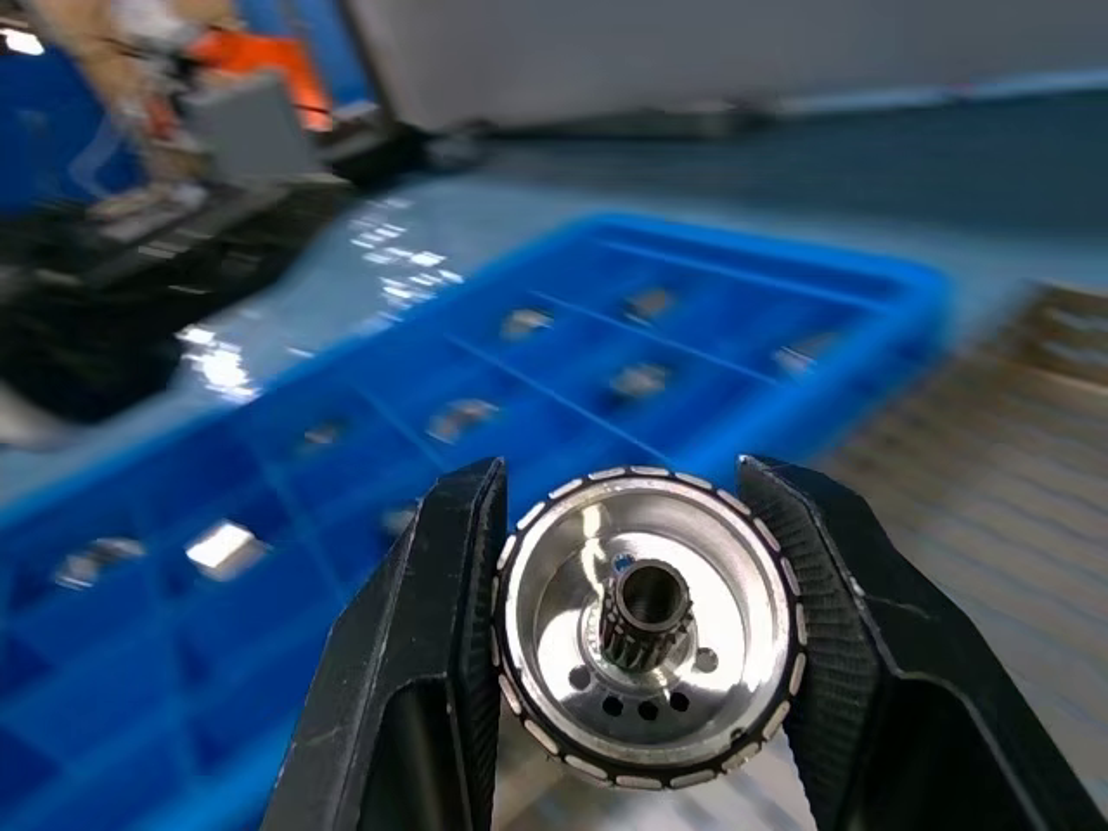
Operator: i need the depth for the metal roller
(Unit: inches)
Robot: 2.8
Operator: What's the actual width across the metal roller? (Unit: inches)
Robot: 1.3
